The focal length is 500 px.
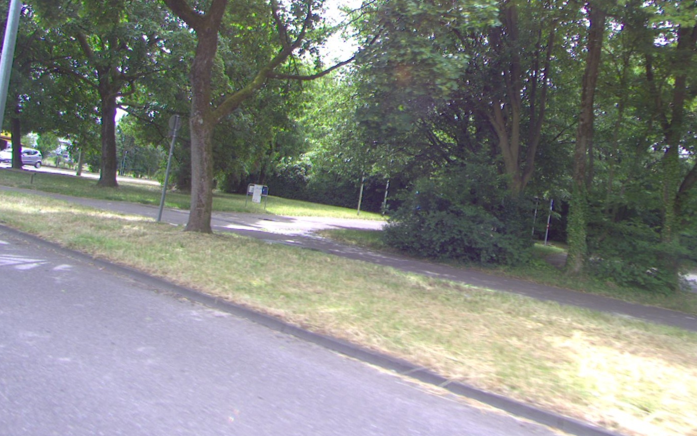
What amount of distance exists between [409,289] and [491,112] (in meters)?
8.76

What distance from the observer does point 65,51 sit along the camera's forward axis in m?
32.1

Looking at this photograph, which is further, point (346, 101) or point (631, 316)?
point (346, 101)

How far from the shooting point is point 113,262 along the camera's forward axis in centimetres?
789

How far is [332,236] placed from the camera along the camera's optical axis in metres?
17.6

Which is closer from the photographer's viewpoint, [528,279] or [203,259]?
[203,259]

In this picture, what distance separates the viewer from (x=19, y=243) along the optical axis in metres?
9.22

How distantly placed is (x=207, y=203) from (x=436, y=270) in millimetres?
5540

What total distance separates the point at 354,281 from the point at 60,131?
104ft

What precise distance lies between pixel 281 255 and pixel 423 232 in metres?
5.62

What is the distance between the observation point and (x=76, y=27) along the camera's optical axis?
58.7 ft

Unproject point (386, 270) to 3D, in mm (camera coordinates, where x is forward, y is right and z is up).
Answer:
(10003, 782, -1009)

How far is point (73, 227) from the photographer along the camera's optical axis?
10484 mm

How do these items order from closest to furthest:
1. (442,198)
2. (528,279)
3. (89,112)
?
(528,279) < (442,198) < (89,112)

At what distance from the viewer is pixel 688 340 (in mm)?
7245

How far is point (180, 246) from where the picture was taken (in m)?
9.65

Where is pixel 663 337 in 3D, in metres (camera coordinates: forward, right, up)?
(7.02, 4.65, -1.69)

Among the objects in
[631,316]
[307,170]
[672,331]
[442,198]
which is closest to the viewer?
[672,331]

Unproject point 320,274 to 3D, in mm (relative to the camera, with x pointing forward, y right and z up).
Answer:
(8576, -455, -925)

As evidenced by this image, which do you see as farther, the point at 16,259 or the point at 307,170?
the point at 307,170

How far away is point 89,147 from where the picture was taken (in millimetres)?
35378

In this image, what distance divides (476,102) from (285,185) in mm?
42233

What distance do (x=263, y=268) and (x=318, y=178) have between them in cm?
4546
